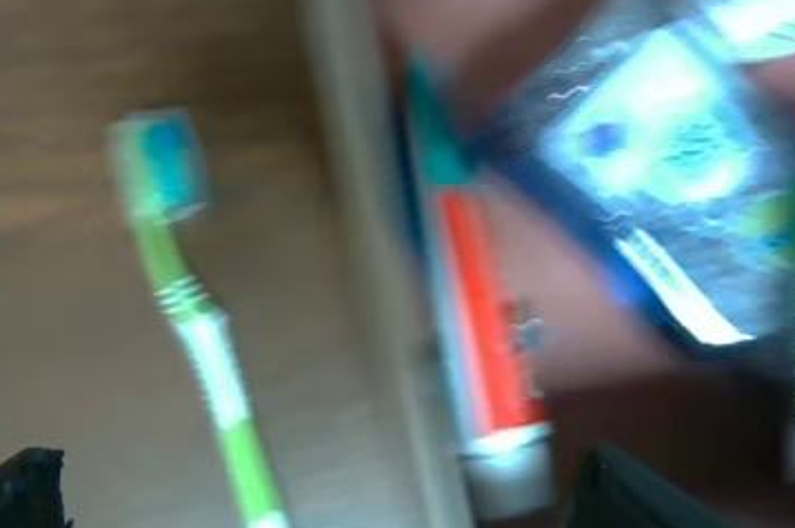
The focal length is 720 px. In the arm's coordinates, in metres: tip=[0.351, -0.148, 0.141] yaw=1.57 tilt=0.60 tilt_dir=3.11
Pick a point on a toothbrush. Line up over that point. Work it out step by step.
Toothbrush: pixel (154, 138)
Spot straight below the gripper: (287, 394)
Error right in the picture ≈ -0.047 m
Error up in the picture ≈ 0.088 m
Picture right, in the arm's axes = (cos(yaw), sin(yaw)) = (cos(1.57), sin(1.57)) = (0.001, 1.000)
Picture up, in the arm's axes = (-sin(yaw), cos(yaw)) = (-1.000, 0.001)
Move = error right × picture right + error up × picture up = -0.047 × (0.001, 1.000) + 0.088 × (-1.000, 0.001) = (-0.088, -0.047) m
Goal = tip + move = (0.351, -0.148) + (-0.088, -0.047) = (0.263, -0.195) m
Length of the move = √((-0.088)² + (-0.047)²) = 0.100 m
Lined up before moving (within 0.02 m)? 0.100 ≥ 0.02, so no
